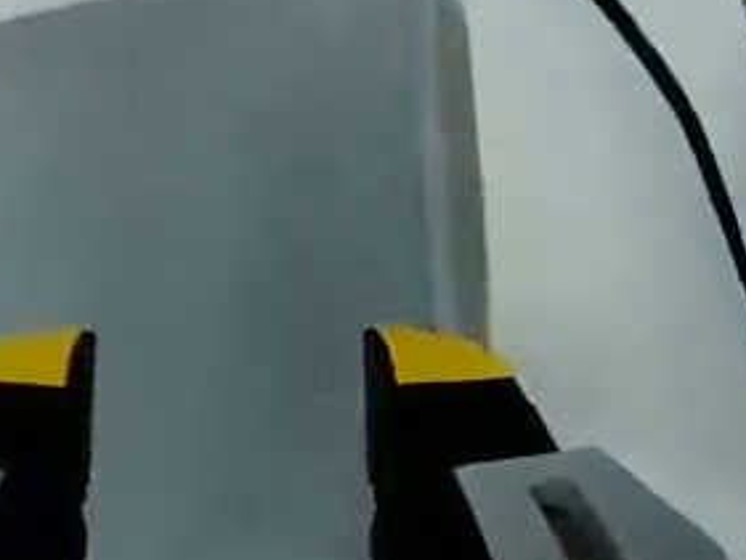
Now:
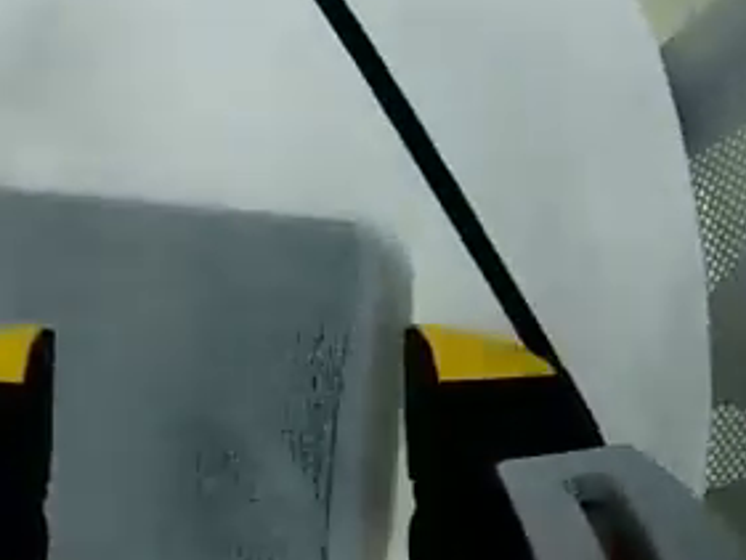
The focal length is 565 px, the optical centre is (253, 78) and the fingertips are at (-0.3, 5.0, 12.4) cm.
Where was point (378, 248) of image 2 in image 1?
out of view
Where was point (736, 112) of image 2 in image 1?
out of view
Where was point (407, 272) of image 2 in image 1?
[461, 12]
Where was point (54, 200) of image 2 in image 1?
out of view
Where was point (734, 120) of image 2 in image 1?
out of view
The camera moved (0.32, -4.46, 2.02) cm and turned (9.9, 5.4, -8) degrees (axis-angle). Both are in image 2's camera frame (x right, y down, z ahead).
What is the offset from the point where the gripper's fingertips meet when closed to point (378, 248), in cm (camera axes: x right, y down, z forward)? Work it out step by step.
In image 1: out of view, so can't triangulate
Depth ~ 17.4 cm
Right of the camera ~ 4.0 cm
Down from the camera ~ 5.5 cm
Offset = (right, down, depth) - fingertips = (4.0, 5.5, 17.4) - (-0.3, 5.0, 12.4) = (4.3, 0.5, 5.0) cm
Between the fingers? no
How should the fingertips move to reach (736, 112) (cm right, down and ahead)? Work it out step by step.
In image 1: out of view, so can't triangulate
Depth ~ 16.0 cm
Right of the camera ~ 19.0 cm
Down from the camera ~ 1.4 cm
Offset = (right, down, depth) - fingertips = (19.0, 1.4, 16.0) - (-0.3, 5.0, 12.4) = (19.3, -3.6, 3.6) cm
Between the fingers? no
